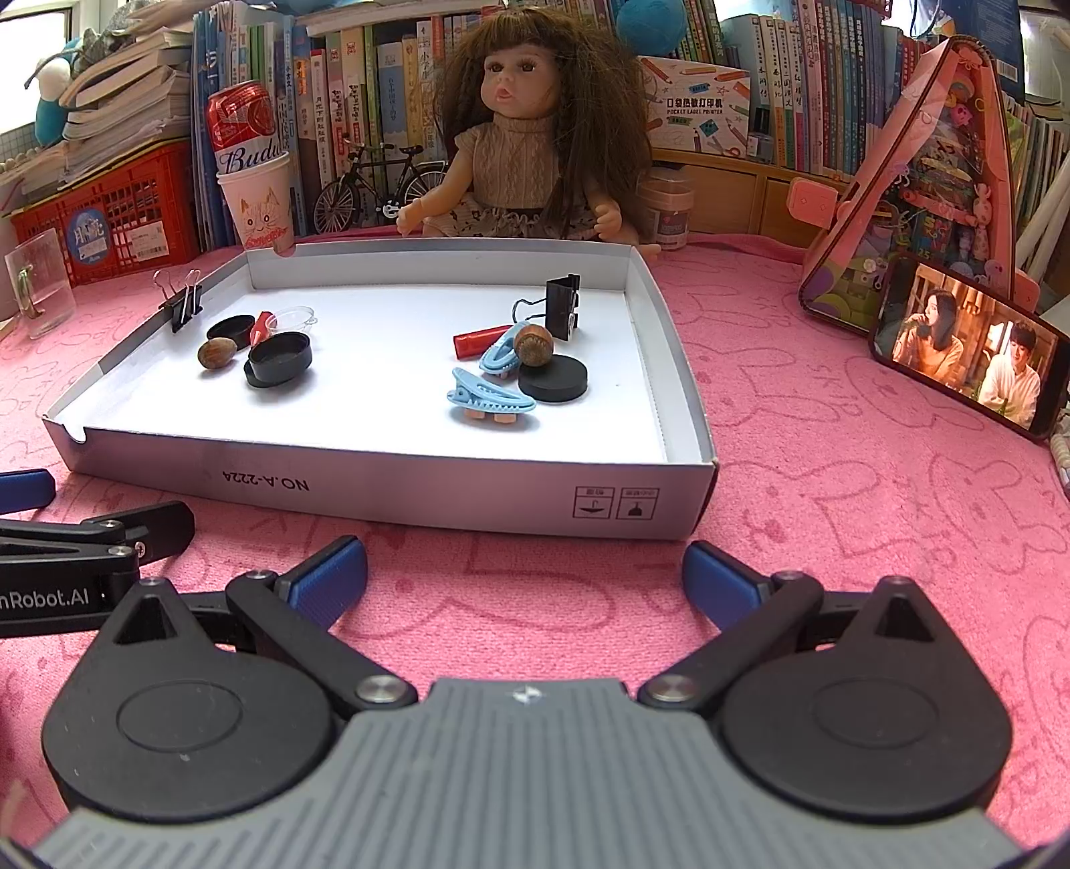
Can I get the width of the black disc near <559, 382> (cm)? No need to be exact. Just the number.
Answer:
3
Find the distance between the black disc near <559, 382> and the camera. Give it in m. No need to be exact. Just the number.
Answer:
0.23
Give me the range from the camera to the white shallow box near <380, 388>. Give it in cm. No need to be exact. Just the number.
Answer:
24
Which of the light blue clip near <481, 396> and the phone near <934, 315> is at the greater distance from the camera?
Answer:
phone
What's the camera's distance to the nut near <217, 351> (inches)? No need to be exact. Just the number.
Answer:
10
